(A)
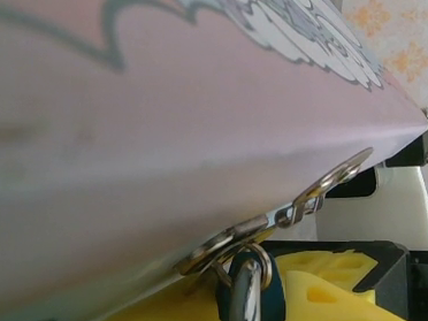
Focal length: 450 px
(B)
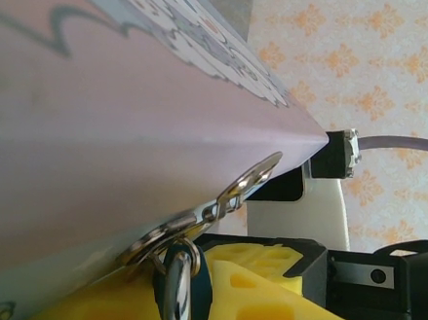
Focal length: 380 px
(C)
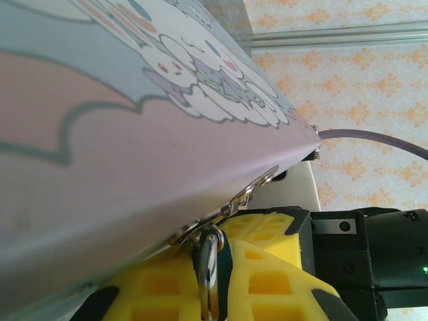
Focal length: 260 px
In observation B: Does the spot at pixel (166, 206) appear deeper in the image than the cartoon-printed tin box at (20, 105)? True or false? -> True.
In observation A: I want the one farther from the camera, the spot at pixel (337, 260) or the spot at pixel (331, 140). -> spot at pixel (337, 260)
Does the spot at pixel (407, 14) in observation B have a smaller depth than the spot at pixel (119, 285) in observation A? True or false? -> False.
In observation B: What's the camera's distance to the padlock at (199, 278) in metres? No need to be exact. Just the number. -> 0.08
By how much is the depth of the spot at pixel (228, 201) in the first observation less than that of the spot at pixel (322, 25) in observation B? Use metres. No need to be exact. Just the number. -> 0.61
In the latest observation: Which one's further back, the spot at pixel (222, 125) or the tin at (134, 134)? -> spot at pixel (222, 125)
